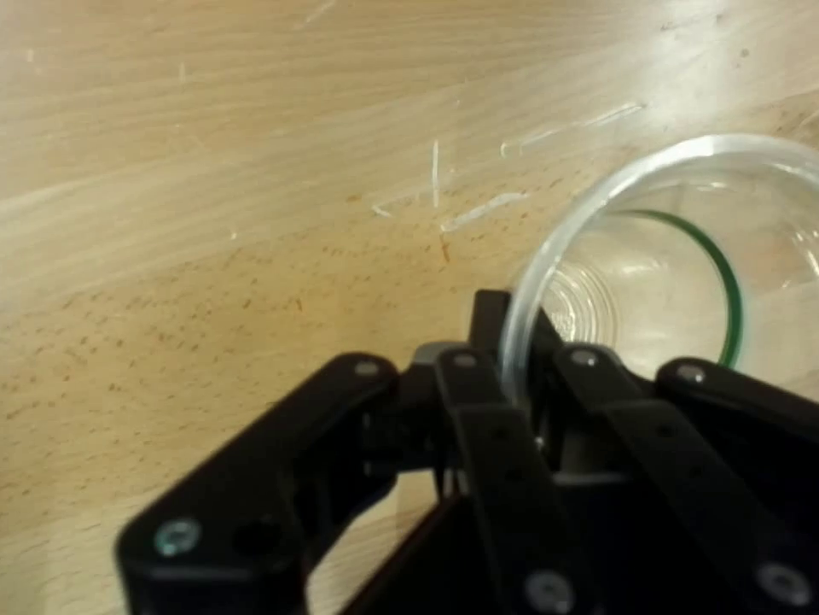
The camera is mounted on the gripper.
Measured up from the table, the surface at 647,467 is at 181 millimetres.
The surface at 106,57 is 0 millimetres above the table.
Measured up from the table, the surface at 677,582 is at 193 millimetres.
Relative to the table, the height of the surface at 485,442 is 170 millimetres.
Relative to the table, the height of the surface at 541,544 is 194 millimetres.
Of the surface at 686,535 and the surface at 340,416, the surface at 686,535 is higher.
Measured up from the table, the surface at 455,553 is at 185 millimetres.
